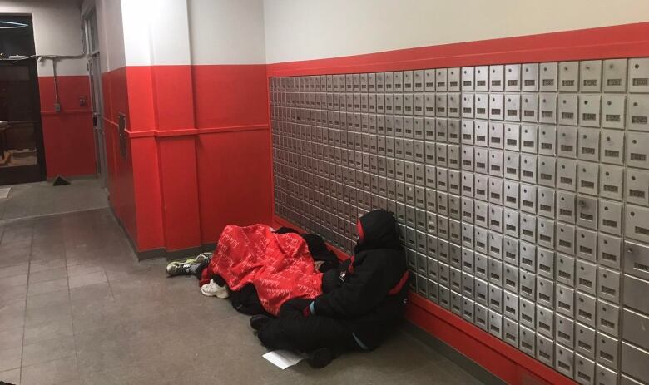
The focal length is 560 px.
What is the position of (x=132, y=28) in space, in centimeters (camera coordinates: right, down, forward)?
(-139, -119, 407)

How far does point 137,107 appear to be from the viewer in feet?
13.5

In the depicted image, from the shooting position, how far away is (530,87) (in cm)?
203

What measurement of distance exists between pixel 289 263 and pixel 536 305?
175 centimetres

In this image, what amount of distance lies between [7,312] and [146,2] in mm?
2270

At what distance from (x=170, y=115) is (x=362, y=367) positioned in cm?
243

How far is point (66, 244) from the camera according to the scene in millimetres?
4820

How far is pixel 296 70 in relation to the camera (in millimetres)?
3959

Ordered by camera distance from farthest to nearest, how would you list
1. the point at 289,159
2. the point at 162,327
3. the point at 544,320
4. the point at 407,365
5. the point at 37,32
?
the point at 37,32
the point at 289,159
the point at 162,327
the point at 407,365
the point at 544,320

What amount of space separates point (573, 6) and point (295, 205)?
270 cm

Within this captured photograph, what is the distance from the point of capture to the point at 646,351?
1737 millimetres

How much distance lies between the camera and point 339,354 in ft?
9.07

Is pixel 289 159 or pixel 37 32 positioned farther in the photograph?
pixel 37 32

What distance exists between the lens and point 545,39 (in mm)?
1965

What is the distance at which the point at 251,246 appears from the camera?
368 centimetres

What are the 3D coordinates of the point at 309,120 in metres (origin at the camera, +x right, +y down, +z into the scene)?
(-0.11, -0.50, 3.86)

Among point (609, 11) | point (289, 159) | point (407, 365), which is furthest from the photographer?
point (289, 159)

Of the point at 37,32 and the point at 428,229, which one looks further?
the point at 37,32

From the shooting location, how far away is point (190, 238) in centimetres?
437

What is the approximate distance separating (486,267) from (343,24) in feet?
5.64

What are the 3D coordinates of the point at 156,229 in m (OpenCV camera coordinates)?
(-1.29, 0.28, 4.32)

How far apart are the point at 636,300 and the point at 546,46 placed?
0.89 m

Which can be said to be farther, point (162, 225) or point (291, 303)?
point (162, 225)
